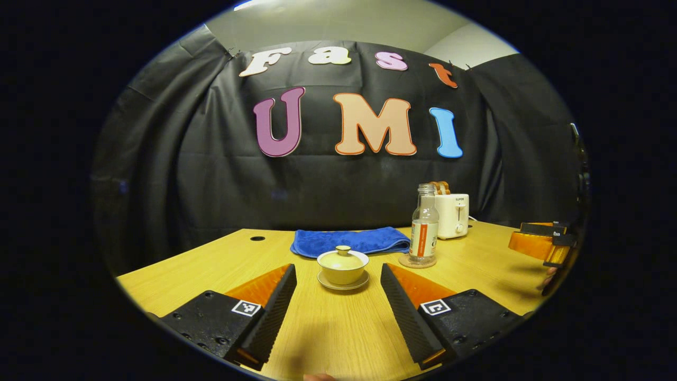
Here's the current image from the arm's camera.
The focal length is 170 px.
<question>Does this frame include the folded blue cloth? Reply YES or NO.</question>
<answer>YES</answer>
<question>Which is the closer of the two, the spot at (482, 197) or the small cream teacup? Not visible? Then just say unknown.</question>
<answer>the small cream teacup</answer>
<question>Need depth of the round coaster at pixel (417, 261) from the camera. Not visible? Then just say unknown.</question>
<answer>approx. 31.8 cm</answer>
